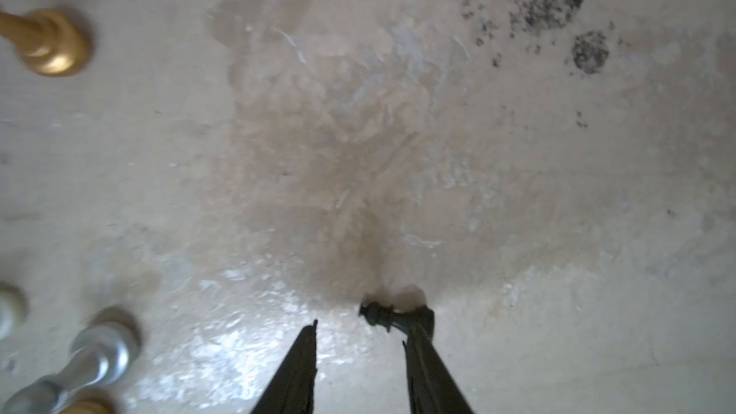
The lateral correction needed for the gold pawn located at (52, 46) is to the left.
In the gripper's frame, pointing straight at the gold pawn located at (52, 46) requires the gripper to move up.
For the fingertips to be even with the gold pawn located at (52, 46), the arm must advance 6 centimetres.
